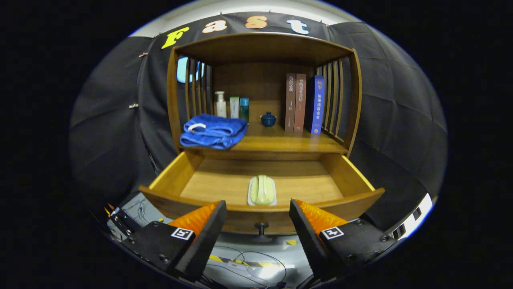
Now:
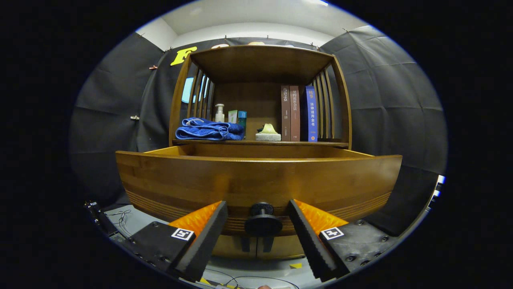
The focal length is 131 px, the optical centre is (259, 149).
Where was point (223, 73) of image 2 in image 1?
[220, 58]
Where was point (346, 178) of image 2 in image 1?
hidden
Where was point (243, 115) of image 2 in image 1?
[246, 103]
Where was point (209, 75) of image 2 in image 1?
[204, 61]
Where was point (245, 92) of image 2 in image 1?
[246, 74]
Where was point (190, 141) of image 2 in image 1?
[195, 148]
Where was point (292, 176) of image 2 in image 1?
[279, 214]
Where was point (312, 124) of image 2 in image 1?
[317, 117]
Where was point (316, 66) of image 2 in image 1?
[328, 55]
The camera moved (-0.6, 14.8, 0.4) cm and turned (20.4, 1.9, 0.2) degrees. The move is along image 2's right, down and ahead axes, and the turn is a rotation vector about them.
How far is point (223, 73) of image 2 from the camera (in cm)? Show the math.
In image 1: (220, 58)
Lens distortion: too large to triangulate
Depth by eye ≈ 51.6 cm
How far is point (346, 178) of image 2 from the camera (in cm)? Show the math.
In image 1: hidden, so can't triangulate
Depth by eye ≈ 13.5 cm
